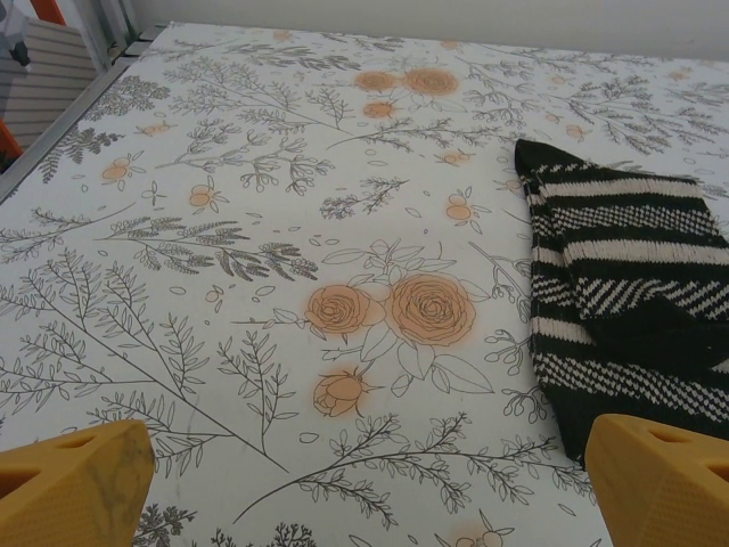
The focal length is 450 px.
how far ahead of the gripper tips is the black-and-white striped sock at (621, 284) along its axis
(A) 109mm
(B) 204mm
A

How far apart sideways are the gripper tips and the black-and-white striped sock at (621, 284), and in what direction?
(A) right: 113mm
(B) left: 113mm
A

